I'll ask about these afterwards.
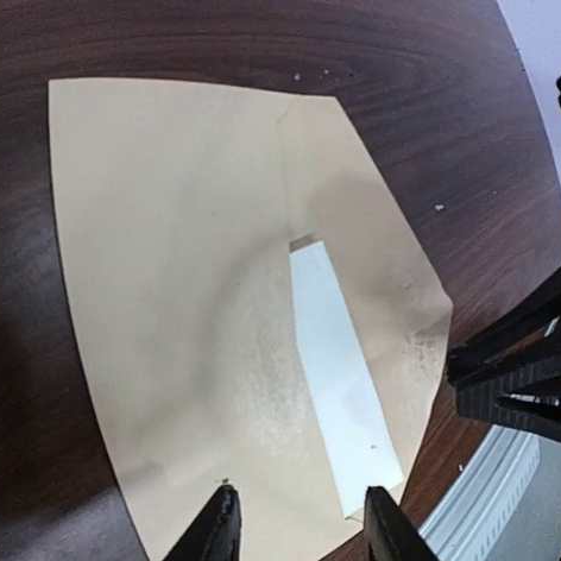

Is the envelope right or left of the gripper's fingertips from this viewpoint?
left

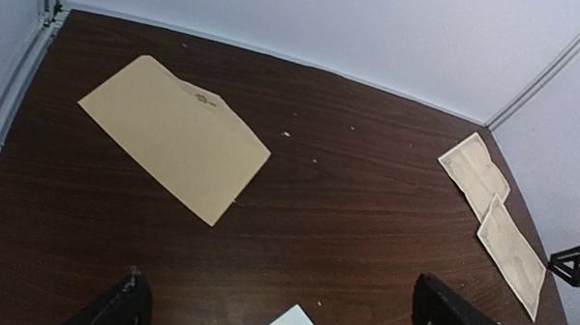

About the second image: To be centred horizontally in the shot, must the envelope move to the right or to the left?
right

